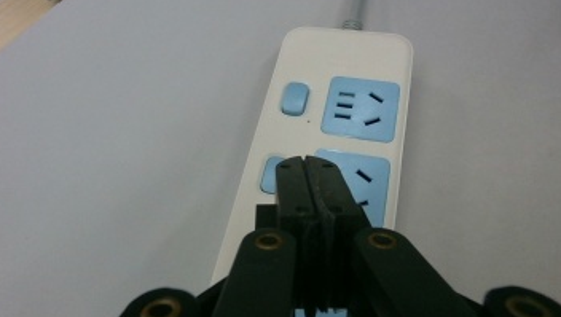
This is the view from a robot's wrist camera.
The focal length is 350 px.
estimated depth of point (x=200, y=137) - 21.0 cm
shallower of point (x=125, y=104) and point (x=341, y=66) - point (x=341, y=66)
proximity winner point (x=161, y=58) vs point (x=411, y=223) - point (x=411, y=223)
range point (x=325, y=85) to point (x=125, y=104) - 13.6 cm
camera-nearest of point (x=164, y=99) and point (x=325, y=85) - point (x=325, y=85)
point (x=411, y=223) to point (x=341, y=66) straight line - 8.8 cm
